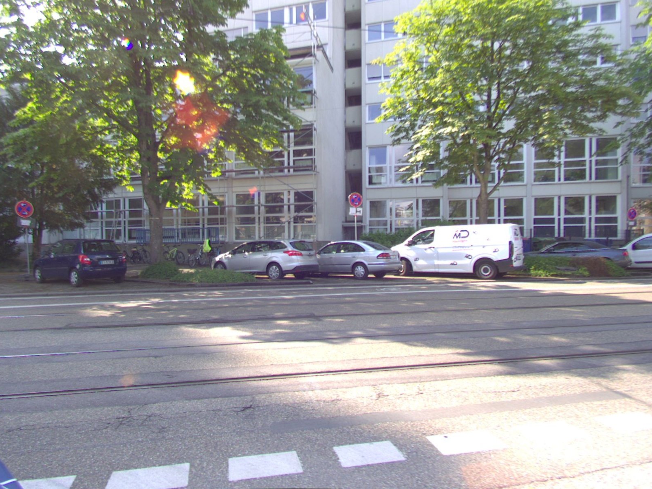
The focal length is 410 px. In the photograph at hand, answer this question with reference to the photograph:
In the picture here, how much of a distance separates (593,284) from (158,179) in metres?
13.8

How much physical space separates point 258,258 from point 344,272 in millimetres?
3287

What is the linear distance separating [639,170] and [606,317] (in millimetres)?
30254

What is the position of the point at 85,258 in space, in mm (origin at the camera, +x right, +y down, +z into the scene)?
(-7228, 395, 11751)

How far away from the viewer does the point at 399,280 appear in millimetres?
13757

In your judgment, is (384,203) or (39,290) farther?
(384,203)

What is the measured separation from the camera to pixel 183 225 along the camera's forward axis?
79.7 ft

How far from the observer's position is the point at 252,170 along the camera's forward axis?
932 inches

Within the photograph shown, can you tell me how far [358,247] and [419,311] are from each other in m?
7.65

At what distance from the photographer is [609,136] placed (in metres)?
29.8

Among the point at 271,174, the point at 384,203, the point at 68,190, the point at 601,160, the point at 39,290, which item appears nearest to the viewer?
the point at 39,290

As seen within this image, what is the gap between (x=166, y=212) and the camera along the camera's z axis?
14.2m

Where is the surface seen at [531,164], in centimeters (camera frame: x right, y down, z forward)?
(1374, -523, 2839)

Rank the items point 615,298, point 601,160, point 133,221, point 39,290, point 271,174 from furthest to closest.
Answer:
point 601,160, point 133,221, point 271,174, point 39,290, point 615,298

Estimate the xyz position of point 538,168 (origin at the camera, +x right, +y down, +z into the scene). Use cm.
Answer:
(1421, -495, 2830)

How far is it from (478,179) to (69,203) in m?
25.0

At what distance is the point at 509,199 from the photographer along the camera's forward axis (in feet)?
94.2

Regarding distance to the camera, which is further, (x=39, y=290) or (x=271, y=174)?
(x=271, y=174)

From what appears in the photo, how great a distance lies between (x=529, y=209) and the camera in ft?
93.3

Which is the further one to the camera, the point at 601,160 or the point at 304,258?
the point at 601,160

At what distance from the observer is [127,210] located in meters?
25.1

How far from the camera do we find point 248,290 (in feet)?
38.6

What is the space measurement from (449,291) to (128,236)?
70.7 feet
